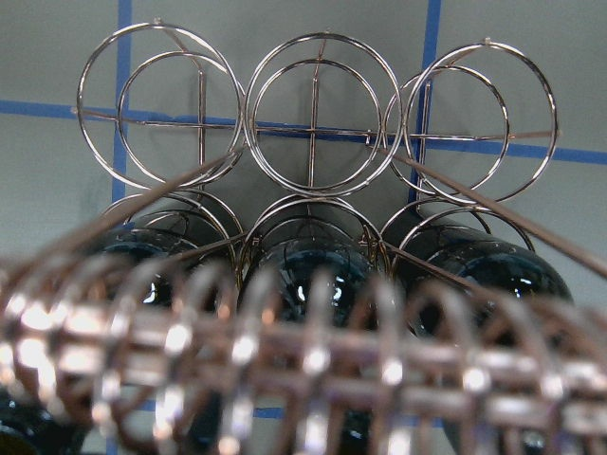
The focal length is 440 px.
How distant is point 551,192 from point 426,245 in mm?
174

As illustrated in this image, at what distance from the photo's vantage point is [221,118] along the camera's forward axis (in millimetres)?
341

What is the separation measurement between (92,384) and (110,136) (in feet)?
0.885

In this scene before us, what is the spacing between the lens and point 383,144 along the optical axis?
344mm

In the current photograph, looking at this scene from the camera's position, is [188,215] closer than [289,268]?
No

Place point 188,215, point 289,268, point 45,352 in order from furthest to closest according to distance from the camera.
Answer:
point 188,215, point 289,268, point 45,352

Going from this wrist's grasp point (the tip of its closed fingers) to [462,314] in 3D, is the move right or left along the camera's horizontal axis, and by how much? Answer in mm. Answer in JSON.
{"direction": "right", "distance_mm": 46}

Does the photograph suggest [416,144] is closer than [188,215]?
No

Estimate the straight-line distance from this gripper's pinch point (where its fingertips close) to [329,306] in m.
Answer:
0.032

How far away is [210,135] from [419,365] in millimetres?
295

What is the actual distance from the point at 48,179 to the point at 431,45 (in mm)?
316

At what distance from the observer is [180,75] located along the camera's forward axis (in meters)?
0.335

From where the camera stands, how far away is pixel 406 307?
23.3cm

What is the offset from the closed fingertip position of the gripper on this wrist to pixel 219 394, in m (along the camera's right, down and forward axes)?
(-0.046, 0.007, 0.012)

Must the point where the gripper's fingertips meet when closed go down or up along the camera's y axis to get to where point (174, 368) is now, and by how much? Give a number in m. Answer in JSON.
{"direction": "up", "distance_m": 0.025}

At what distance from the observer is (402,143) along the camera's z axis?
346 mm

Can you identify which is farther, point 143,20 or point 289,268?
point 143,20

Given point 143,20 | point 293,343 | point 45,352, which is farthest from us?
point 143,20

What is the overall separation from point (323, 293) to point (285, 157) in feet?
0.613

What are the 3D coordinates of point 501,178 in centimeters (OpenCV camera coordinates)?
(15.5, -3.7, 35.4)

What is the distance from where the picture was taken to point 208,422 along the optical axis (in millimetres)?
136

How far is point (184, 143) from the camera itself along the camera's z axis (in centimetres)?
34.3

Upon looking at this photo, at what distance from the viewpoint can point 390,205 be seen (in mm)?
354

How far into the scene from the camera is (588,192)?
356mm

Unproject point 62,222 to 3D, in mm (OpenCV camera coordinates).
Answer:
(-196, -2, 348)

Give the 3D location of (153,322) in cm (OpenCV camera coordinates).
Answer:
(-3.1, 1.9, 8.6)

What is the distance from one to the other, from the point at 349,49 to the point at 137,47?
0.162 metres
